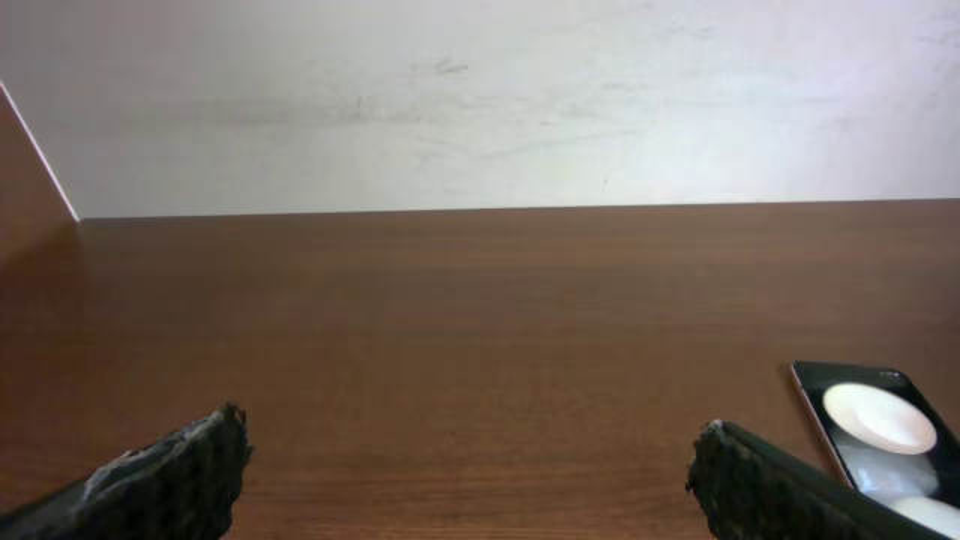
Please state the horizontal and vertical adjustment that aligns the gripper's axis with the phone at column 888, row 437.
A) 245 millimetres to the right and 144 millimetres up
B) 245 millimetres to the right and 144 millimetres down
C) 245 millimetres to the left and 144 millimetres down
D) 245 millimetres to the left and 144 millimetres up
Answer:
B
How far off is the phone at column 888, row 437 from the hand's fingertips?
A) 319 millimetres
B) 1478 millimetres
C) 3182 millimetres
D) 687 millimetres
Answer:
A
